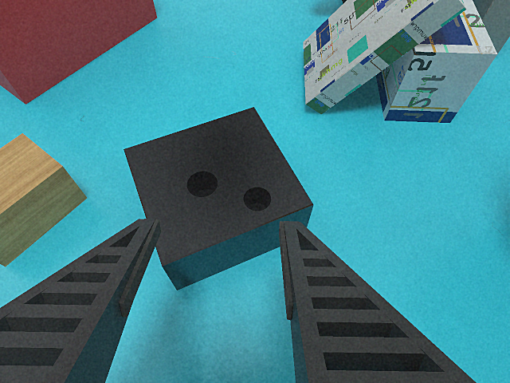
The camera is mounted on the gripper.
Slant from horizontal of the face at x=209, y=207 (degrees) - 0 degrees
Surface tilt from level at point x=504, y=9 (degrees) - 90 degrees
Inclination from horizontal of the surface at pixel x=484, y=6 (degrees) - 90 degrees
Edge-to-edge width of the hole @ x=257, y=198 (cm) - 1.2 cm
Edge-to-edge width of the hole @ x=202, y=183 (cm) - 1.4 cm
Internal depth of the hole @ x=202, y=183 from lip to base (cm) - 1.6 cm
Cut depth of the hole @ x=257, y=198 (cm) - 1.5 cm
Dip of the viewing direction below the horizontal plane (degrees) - 59 degrees
